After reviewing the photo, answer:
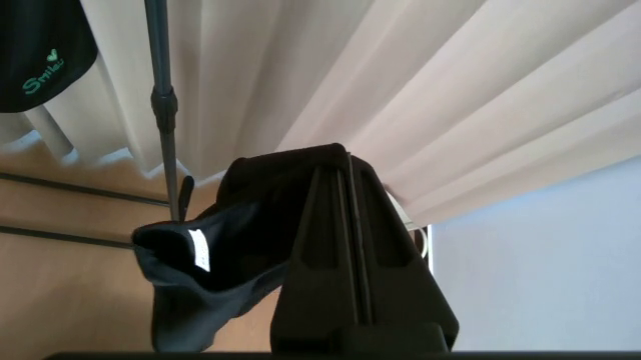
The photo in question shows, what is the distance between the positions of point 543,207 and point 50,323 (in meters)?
1.519

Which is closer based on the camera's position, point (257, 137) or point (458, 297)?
point (257, 137)

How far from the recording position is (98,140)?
3.414 ft

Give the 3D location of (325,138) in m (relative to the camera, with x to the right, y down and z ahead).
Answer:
(0.015, -0.122, 0.929)

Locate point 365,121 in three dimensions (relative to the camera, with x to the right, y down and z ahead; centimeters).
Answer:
(11.0, -14.5, 79.1)

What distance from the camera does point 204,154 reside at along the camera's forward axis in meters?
1.038

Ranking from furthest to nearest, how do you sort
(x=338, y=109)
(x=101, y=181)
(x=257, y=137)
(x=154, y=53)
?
(x=101, y=181), (x=257, y=137), (x=338, y=109), (x=154, y=53)

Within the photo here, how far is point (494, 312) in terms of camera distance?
3.467 ft

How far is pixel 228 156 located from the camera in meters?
1.169

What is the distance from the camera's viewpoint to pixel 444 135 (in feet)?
2.701

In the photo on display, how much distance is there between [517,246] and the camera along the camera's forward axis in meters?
1.036

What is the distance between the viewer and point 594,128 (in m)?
0.733

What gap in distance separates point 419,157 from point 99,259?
1.067m

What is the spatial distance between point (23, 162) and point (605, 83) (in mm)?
1613

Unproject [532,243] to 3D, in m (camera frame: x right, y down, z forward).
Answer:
(0.649, 0.190, 0.992)

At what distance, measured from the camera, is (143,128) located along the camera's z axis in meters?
0.933

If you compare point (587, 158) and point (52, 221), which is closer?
point (587, 158)

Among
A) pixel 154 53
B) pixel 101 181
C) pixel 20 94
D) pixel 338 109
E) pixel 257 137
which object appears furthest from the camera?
pixel 101 181

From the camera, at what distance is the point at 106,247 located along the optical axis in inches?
42.52

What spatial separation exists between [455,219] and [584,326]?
0.552 meters

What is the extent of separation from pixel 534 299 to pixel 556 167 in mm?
390

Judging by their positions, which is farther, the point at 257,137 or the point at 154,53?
the point at 257,137

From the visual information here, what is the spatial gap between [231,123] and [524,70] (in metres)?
0.729
